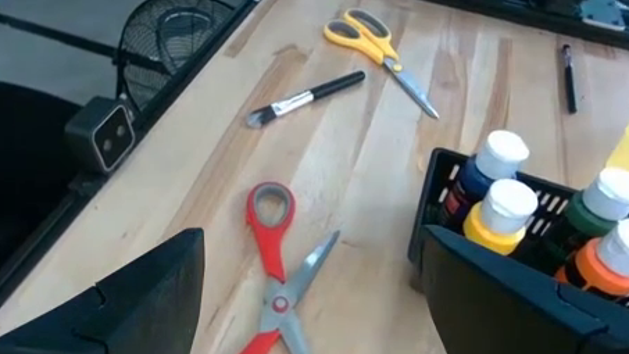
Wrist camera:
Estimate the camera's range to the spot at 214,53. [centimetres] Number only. 49
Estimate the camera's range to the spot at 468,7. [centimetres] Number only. 62
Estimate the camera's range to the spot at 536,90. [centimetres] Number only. 52
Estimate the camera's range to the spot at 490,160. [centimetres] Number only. 30
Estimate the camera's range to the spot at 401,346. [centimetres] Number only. 30
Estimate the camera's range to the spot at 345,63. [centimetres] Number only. 51
